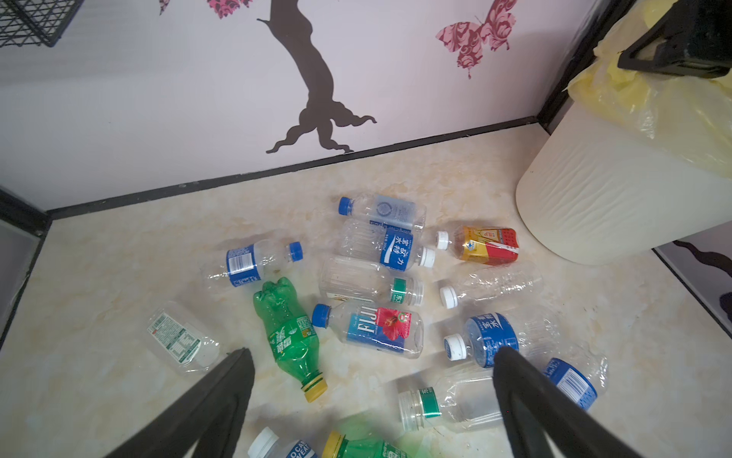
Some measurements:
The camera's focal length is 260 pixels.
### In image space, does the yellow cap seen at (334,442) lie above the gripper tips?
No.

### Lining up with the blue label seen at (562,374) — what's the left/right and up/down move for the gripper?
Move 25.8 centimeters to the right and 23.8 centimeters down to align with the blue label seen at (562,374).

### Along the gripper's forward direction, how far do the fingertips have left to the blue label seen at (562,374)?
Something like 15.2 centimeters.

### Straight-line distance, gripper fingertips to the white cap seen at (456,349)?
31.2 centimeters from the fingertips.

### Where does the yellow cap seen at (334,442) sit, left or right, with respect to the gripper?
Left, judging by the image.

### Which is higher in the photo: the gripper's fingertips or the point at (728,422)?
In the photo, the gripper's fingertips appear higher than the point at (728,422).

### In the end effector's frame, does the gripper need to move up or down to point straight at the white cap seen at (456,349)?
For pointing at the white cap seen at (456,349), the required vertical shift in the gripper's frame is down.

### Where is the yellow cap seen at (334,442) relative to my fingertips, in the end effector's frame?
The TCP reaches the yellow cap seen at (334,442) after a tool-frame translation of 4.1 centimeters to the left, 26.9 centimeters down and 9.8 centimeters forward.

